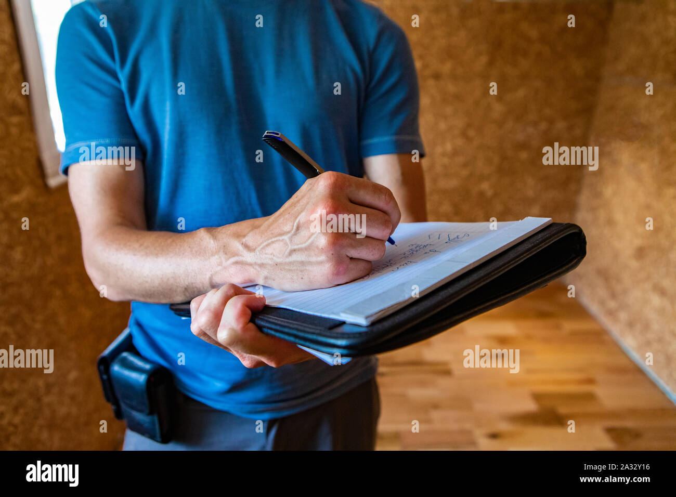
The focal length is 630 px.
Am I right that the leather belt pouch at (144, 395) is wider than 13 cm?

no

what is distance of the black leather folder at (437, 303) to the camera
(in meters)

0.464 m

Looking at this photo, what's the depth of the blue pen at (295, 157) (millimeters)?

584 mm

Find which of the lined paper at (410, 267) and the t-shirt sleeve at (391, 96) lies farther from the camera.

the t-shirt sleeve

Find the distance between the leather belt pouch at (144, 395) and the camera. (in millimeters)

695 mm

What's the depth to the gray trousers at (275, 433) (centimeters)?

71.1 cm

